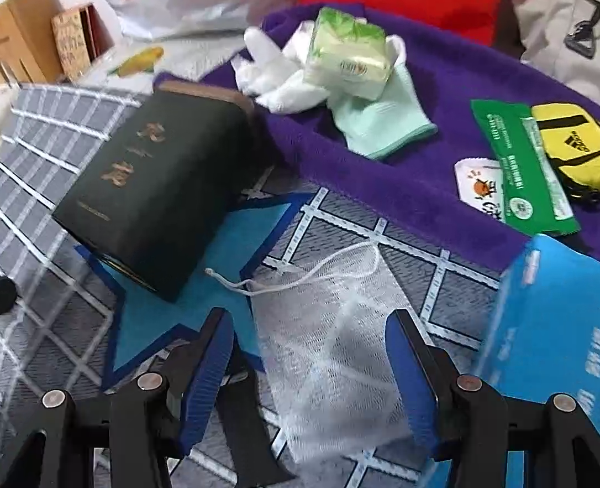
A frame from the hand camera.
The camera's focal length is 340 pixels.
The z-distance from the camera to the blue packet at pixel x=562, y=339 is 10.6 cm.
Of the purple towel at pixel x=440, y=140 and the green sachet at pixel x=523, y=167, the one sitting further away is the purple towel.
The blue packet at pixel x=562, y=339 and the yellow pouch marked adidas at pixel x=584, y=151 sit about 17.4 cm from each other.
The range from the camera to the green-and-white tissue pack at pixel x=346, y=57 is 19.5 cm.
